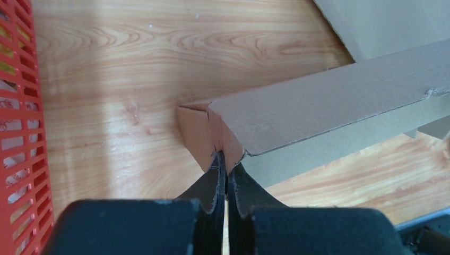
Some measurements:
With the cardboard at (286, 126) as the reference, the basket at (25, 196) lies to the left in the picture.
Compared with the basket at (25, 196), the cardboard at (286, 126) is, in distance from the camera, closer.
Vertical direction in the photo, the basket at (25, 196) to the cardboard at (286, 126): up.
